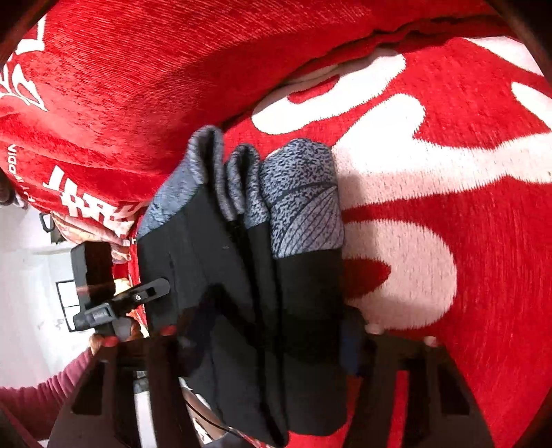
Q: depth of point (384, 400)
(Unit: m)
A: about 0.038 m
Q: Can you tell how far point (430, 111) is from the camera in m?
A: about 0.083 m
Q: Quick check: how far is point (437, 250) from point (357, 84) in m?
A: about 0.123 m
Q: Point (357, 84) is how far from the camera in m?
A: about 0.116 m
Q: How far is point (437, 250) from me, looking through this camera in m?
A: about 0.085 m
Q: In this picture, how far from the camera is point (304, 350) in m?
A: about 0.087 m
